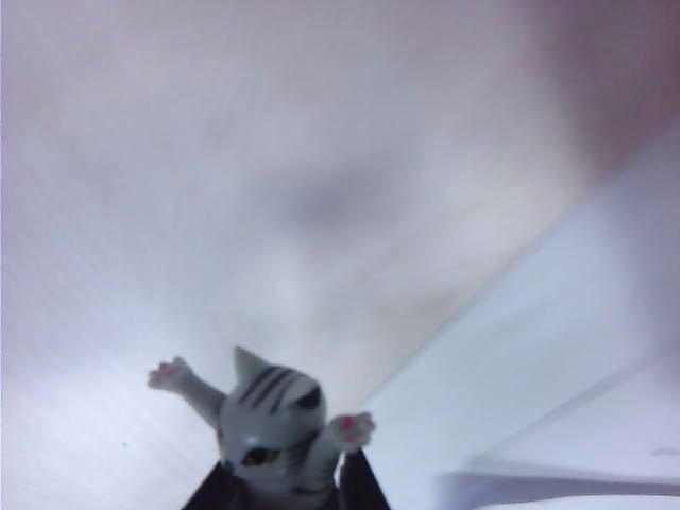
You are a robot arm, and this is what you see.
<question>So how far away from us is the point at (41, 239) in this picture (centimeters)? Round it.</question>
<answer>11</answer>
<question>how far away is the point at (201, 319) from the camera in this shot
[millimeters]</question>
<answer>122</answer>
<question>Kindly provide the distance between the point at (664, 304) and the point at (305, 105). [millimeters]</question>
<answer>108</answer>
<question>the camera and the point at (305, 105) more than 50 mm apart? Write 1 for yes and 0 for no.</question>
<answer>1</answer>
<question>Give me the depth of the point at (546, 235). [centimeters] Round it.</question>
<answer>12</answer>
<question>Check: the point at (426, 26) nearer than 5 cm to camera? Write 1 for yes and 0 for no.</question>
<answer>0</answer>
